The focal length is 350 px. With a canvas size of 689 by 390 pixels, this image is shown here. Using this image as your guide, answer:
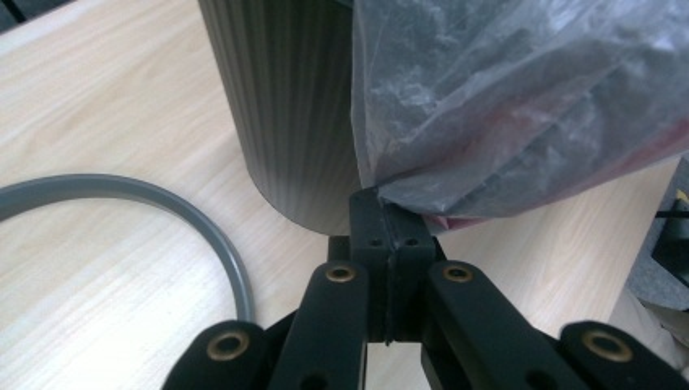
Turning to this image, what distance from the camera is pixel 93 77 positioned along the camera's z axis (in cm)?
32.5

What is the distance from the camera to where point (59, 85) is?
0.316 metres

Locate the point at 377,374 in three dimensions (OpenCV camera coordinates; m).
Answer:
(0.027, 0.146, 0.286)

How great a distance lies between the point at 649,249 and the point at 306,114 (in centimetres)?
165.2

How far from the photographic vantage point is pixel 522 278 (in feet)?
1.124

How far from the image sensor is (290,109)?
15.5 centimetres

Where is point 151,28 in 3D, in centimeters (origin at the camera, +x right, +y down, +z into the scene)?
(-19.7, -17.0, 35.6)

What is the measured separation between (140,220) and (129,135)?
0.266ft

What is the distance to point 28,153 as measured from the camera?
0.951 feet

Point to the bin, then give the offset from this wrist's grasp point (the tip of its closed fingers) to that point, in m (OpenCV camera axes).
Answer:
[283,122], offset (-0.039, -0.042, 0.054)

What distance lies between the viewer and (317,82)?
0.133 metres

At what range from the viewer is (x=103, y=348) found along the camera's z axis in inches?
9.98

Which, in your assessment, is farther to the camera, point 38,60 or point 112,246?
point 38,60

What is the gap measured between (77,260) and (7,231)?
0.056 metres

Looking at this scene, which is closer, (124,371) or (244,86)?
(244,86)

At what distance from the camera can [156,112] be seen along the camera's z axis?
325 millimetres

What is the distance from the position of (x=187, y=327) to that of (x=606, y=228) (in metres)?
0.430

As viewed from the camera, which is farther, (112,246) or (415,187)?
(112,246)
